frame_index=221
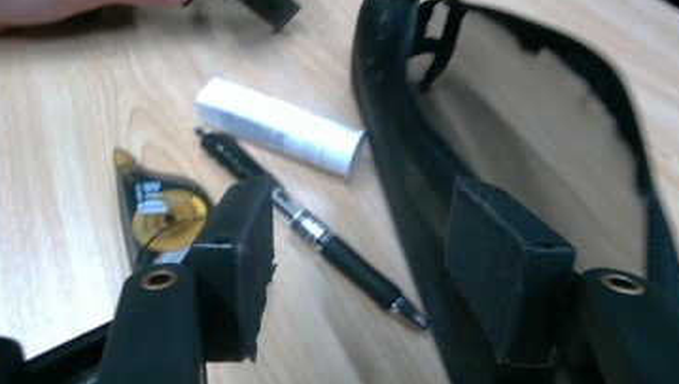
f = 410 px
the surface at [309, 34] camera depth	29 cm
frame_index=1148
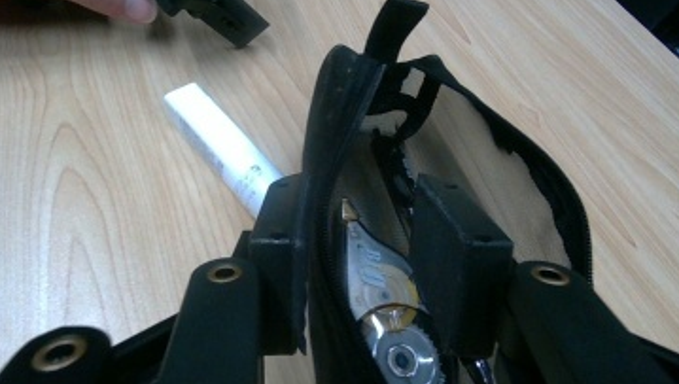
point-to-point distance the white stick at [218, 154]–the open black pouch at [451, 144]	14 cm
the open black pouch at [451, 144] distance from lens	26 cm
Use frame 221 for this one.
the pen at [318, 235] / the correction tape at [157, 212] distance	7 cm
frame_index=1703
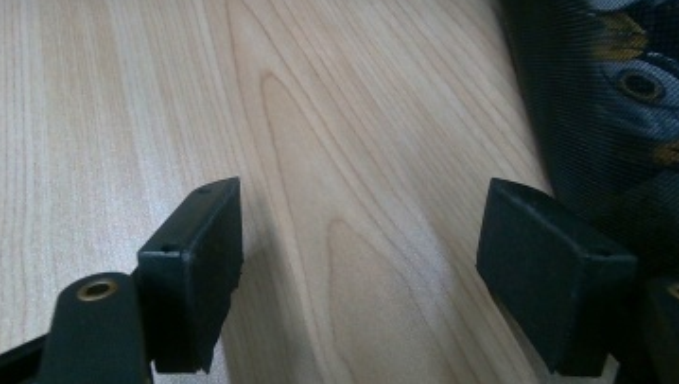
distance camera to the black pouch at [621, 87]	11 cm
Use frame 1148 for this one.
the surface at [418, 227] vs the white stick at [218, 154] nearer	the surface at [418, 227]
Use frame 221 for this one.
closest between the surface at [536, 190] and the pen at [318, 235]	the pen at [318, 235]
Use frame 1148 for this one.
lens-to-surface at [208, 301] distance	6 cm
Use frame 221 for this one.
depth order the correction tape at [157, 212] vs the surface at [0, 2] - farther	the surface at [0, 2]
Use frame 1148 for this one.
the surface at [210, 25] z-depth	24 cm
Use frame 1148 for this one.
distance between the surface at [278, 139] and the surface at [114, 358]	18 cm
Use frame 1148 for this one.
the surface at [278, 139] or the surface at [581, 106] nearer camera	the surface at [278, 139]
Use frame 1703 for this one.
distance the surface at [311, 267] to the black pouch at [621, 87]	10 cm
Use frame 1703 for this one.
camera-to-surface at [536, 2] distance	13 cm
